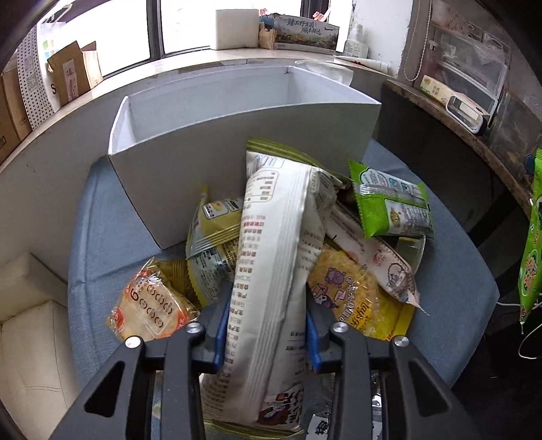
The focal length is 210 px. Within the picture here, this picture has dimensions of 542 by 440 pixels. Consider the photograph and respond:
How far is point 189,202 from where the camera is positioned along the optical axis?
0.173 meters

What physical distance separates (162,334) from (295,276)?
0.105m

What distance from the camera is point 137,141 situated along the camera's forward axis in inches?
9.62

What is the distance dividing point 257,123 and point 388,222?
138mm

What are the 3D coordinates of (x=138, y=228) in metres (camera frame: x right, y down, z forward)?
(-0.153, -0.007, 0.213)

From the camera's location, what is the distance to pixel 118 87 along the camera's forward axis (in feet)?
0.778

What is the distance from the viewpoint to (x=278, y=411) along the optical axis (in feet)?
0.244

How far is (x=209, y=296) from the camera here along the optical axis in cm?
14.2

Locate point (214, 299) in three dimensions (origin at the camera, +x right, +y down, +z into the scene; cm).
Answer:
(-3.8, 4.7, 14.3)

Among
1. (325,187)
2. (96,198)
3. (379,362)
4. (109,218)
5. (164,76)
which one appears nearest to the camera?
(379,362)

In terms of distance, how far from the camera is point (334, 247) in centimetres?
18.3

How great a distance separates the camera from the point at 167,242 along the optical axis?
0.641 feet

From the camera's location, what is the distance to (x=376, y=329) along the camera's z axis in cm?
15.0

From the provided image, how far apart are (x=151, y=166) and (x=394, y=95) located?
2.663 feet

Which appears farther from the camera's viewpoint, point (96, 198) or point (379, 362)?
point (96, 198)

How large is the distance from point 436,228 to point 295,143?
246 mm

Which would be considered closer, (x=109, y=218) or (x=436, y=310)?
(x=436, y=310)

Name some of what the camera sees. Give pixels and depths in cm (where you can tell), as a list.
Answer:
- yellow-grey bag (213,244): 13.3 cm
- long white snack bag (271,237): 9.4 cm
- small green bag (390,206): 16.7 cm
- open white box (237,162): 16.8 cm
- yellow cartoon bag (352,298): 13.1 cm
- cream sofa (30,322)
